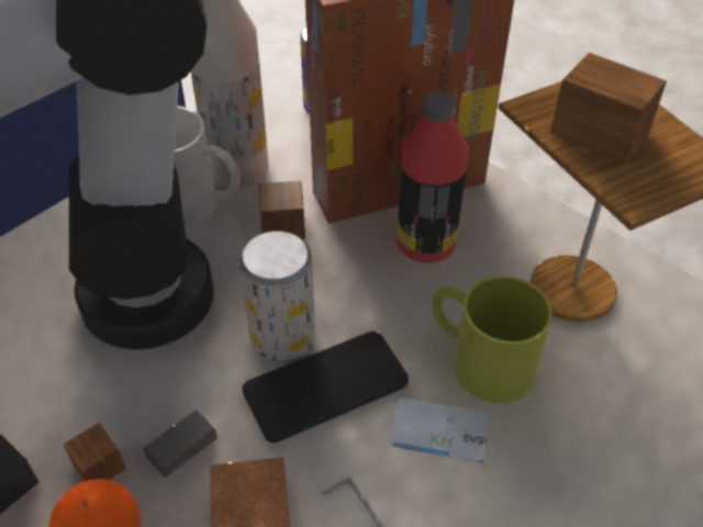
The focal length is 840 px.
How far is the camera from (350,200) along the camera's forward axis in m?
0.946

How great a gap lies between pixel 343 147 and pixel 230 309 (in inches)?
8.11

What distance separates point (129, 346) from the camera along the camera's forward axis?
83.3 centimetres

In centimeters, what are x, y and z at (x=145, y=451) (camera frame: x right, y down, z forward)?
(-18.2, 16.7, 74.8)

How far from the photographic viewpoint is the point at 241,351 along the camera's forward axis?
2.757ft

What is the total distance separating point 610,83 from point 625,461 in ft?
1.096

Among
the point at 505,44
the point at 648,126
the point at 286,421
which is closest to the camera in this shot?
the point at 648,126

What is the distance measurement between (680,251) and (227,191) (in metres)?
1.173

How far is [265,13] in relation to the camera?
239.1 centimetres

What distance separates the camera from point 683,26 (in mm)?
2352

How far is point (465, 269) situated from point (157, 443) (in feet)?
1.219

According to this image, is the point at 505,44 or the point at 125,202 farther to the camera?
the point at 505,44

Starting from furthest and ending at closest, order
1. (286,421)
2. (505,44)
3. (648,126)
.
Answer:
(505,44) > (286,421) > (648,126)

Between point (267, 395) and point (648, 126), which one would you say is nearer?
point (648, 126)

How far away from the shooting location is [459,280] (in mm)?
905

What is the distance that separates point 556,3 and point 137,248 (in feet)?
6.536

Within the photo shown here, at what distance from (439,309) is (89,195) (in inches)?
13.42

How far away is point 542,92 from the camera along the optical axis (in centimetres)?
78.5

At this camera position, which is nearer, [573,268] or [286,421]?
[286,421]

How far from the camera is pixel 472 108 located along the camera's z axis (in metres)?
0.913

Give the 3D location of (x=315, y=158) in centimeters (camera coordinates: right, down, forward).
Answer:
(-4.0, -11.6, 93.6)

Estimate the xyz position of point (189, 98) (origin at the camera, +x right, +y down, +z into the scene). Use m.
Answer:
(-0.407, -0.416, 2.124)

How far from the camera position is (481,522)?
28.36 inches
